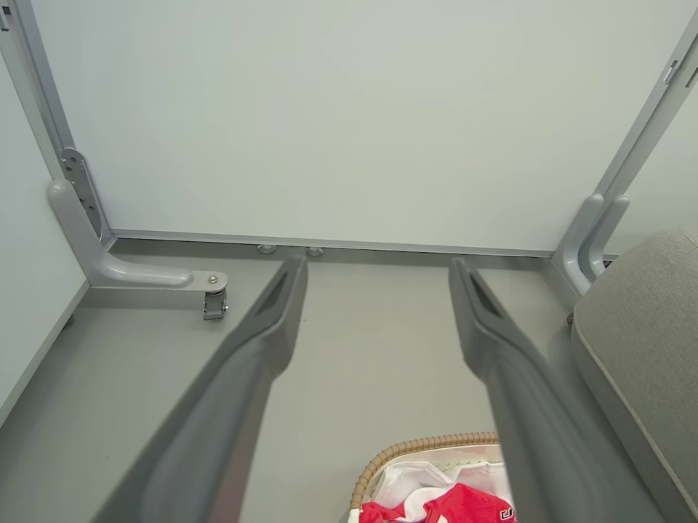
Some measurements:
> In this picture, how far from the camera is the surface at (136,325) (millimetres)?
590mm
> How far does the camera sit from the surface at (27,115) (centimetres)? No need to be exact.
39cm
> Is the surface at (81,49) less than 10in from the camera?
no
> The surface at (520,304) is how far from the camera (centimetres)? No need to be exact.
72cm
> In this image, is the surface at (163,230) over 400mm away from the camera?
yes
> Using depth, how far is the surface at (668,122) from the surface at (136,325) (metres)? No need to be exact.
0.98m
